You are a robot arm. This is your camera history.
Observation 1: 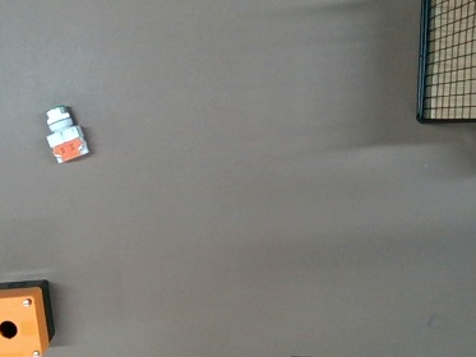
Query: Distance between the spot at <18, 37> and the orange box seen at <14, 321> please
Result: 33.3 cm
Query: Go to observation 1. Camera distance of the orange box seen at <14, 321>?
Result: 53.6 cm
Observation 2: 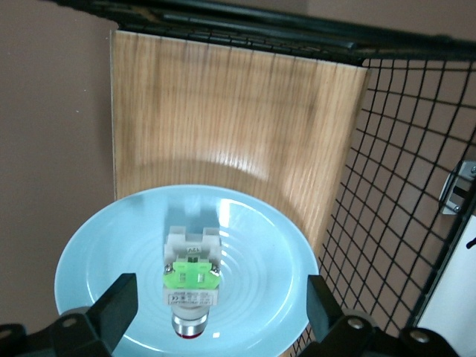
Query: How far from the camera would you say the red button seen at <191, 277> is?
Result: 18.5 cm
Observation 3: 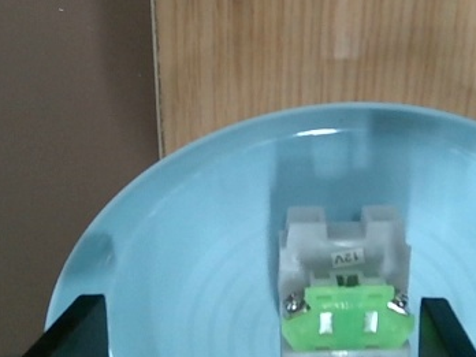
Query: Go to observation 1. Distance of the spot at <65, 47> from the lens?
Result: 56.7 cm
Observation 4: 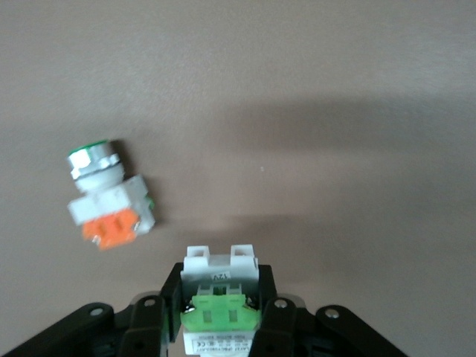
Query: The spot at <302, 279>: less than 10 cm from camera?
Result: no
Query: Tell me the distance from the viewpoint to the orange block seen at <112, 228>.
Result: 17.1 cm
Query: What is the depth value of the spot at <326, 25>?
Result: 16.3 cm
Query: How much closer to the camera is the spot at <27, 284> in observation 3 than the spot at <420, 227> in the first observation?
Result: 26.7 cm
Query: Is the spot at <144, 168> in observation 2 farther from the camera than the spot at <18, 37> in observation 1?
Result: no
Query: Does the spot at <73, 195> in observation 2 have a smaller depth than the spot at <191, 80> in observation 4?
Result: no
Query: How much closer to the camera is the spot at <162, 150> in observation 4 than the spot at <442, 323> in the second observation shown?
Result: 31.9 cm
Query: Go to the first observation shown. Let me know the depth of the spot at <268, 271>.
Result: 62.7 cm
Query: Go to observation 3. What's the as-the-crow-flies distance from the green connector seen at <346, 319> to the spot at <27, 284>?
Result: 28.4 cm
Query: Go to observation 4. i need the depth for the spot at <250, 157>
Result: 18.4 cm
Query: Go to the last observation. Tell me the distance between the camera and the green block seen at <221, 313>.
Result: 13.3 cm
